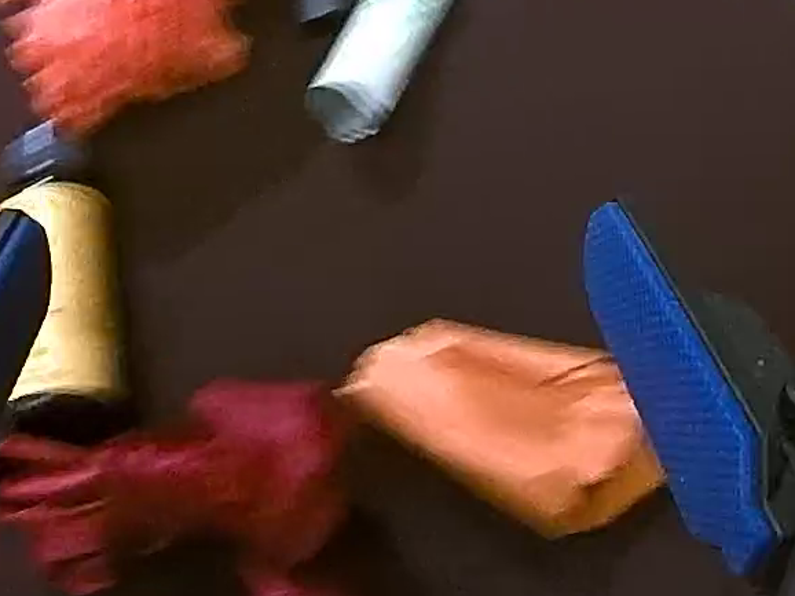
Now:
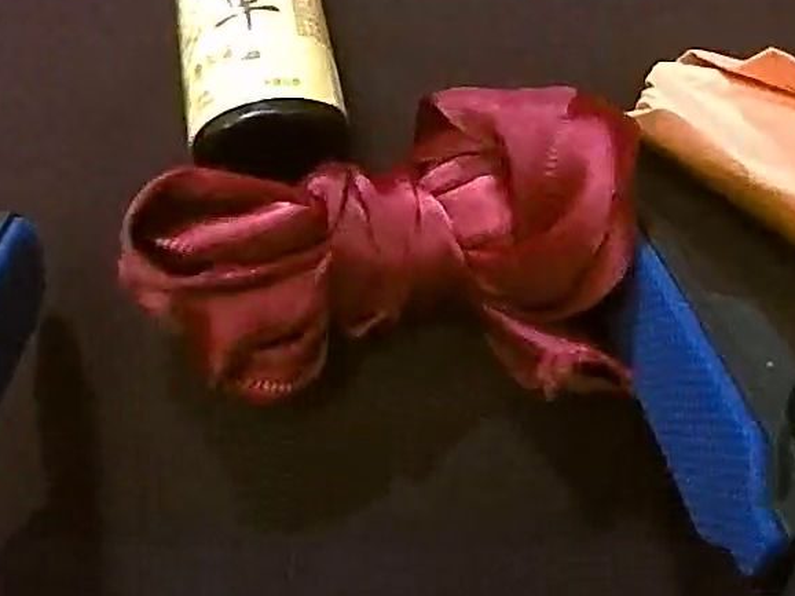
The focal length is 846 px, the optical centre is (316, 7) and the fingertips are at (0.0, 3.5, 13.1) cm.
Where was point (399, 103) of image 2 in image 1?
[175, 388]
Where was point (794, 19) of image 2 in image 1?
[548, 274]
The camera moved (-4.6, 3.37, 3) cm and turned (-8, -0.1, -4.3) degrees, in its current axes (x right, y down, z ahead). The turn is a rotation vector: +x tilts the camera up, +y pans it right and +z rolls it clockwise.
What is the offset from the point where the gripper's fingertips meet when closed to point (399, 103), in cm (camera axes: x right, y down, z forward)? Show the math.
Same point in image 1: (175, 388)
Lens distortion: large, but it mostly cancels out here
Corrected for the turn = (175, 388) rotated by (8, 0.1, 4.3) degrees = (161, 243)
Parallax in x = 161 − 399 = -238 px
Pixels from centre = 161 − 316 = -155 px
Depth = (focal length × move right − pixels from centre × move ahead) / parallax = (846 × (-4.6) − (-155) × 3) / (-238) = (-3891.6 − (-465)) / (-238) = -3426.6 / (-238) = 14.4 cm
Right of the camera = (x − centre x) × depth / focal length = (399 − 316) × 14.4 / 846 = 1.4 cm
Down from the camera = (y − centre y) × depth / focal length = (103 − 7) × 14.4 / 846 = 1.6 cm
Offset = (right, down, depth) − fingertips = (1.4, 1.6, 14.4) − (0.0, 3.5, 13.1) = (1.4, -1.9, 1.3) cm
Between the fingers? no
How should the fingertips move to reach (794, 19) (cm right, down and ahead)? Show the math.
Same point in image 1: (548, 274)
Lens distortion: too large to triangulate
Depth ≈ 14.3 cm
Right of the camera ≈ 9.1 cm
Down from the camera ≈ 0.2 cm
Offset = (right, down, depth) − fingertips = (9.1, 0.2, 14.3) − (0.0, 3.5, 13.1) = (9.1, -3.3, 1.2) cm
Between the fingers? no
